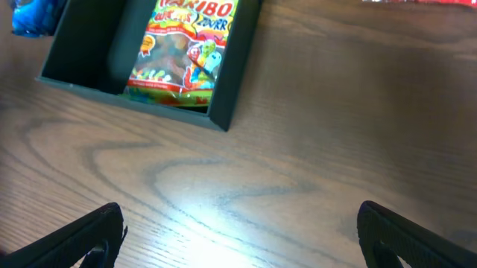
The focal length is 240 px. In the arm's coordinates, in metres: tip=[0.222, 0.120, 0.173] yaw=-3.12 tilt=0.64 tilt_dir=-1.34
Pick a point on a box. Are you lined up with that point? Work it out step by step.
Box: at (90, 62)
Spot straight below the gripper: (262, 195)
Offset right in the image: about -0.215 m
Offset up in the image: about 0.165 m
Image right, in the arm's axes = (cos(yaw), sin(yaw)) = (cos(-3.12), sin(-3.12)) = (-1.000, -0.022)
Image up, in the arm's axes = (-sin(yaw), cos(yaw)) = (0.022, -1.000)
Move = offset right * image right + offset up * image up = -0.215 * (-1.000, -0.022) + 0.165 * (0.022, -1.000) = (0.219, -0.160) m
Target = tip + move = (0.222, 0.120) + (0.219, -0.160) = (0.441, -0.040) m
Length of the move = sqrt(0.219^2 + (-0.160)^2) = 0.271 m
Lined up (within 0.02 m)? 0.271 >= 0.02, so no
